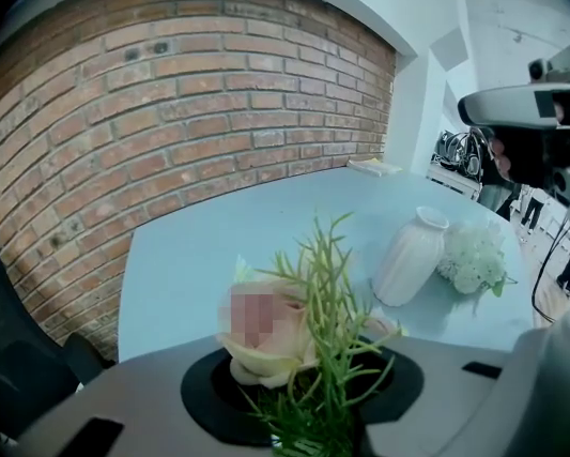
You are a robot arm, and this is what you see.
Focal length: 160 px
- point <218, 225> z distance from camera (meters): 0.36
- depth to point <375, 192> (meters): 0.48
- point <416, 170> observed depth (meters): 0.82
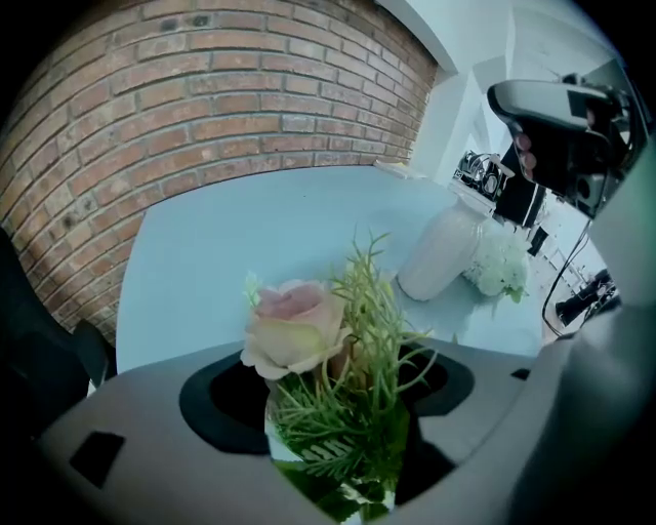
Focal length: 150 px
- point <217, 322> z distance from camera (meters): 0.13
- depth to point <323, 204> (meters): 0.32
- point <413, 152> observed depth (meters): 0.79
